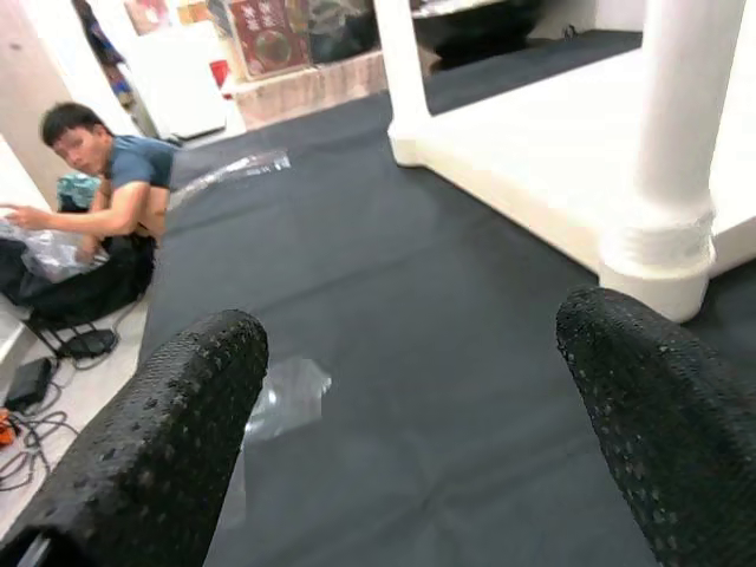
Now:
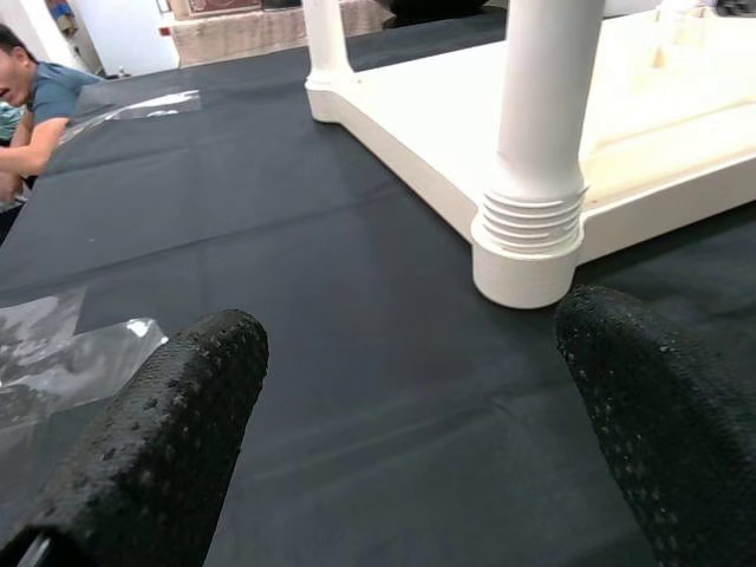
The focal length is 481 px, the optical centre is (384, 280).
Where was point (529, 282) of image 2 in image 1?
[664, 299]
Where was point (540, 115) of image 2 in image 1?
[671, 146]
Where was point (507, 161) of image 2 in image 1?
[637, 189]
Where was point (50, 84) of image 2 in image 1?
[127, 154]
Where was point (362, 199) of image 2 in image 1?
[467, 234]
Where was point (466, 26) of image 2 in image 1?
[517, 61]
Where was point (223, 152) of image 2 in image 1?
[322, 203]
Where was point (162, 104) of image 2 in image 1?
[255, 164]
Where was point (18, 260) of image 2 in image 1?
[167, 314]
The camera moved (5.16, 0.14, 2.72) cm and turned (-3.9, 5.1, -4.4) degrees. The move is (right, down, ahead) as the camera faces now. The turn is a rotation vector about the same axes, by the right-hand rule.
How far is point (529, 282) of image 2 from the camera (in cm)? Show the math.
Match in image 1: (664, 299)
Lens distortion: small
Corrected for the turn = (664, 299) rotated by (3.9, -5.1, 4.4) degrees = (608, 285)
Disparity in x = 608 - 529 = 79 px
Pixels from centre = 608 - 384 = 224 px
Depth = (focal length * move right - pixels from centre * move ahead) / disparity = (481 * 5.16 - 224 * 2.72) / 79 = (2481.96 - 609.28) / 79 = 1872.68 / 79 = 23.7 cm
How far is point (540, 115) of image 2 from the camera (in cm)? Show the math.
Match in image 1: (671, 146)
Lens distortion: small
Corrected for the turn = (671, 146) rotated by (3.9, -5.1, 4.4) degrees = (631, 138)
Disparity in x = 631 - 540 = 91 px
Pixels from centre = 631 - 384 = 247 px
Depth = (focal length * move right - pixels from centre * move ahead) / disparity = (481 * 5.16 - 247 * 2.72) / 91 = (2481.96 - 671.84) / 91 = 1810.12 / 91 = 19.9 cm
